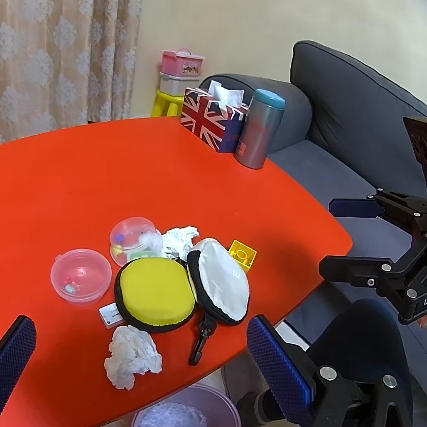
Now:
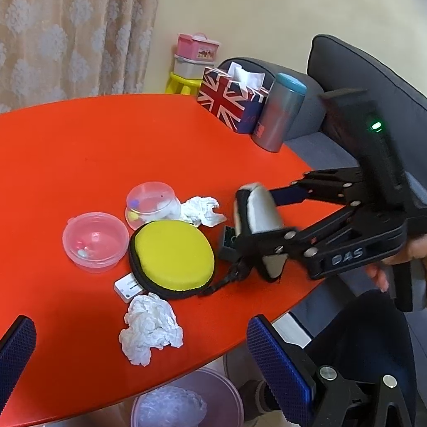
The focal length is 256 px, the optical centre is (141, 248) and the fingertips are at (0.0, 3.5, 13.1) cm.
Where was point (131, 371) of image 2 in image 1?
[118, 395]
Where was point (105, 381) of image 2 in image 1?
[93, 404]
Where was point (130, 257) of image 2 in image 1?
[114, 292]
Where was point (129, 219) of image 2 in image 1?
[113, 255]
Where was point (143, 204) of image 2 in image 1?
[126, 239]
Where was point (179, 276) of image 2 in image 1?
[158, 312]
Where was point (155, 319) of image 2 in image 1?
[135, 348]
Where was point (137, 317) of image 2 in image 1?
[119, 346]
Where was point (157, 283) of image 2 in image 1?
[137, 318]
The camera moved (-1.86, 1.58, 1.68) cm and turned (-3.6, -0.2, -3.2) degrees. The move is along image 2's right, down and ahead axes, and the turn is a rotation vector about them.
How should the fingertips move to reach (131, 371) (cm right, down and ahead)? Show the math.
Same point in image 1: (118, 395)
Lens distortion: too large to triangulate
Depth by eye: about 18.3 cm
Right of the camera: about -0.8 cm
Down from the camera: about 9.6 cm
Offset = (right, down, depth) - fingertips = (-0.8, 9.6, 18.3) - (0.0, 3.5, 13.1) = (-0.8, 6.1, 5.2) cm
If I closed now, would that point be between the fingertips? no
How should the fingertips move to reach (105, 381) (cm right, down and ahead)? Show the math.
Same point in image 1: (93, 404)
Lens distortion: too large to triangulate
Depth by eye: about 17.6 cm
Right of the camera: about -2.8 cm
Down from the camera: about 10.2 cm
Offset = (right, down, depth) - fingertips = (-2.8, 10.2, 17.6) - (0.0, 3.5, 13.1) = (-2.8, 6.7, 4.5) cm
If I closed now, would that point be between the fingertips? no
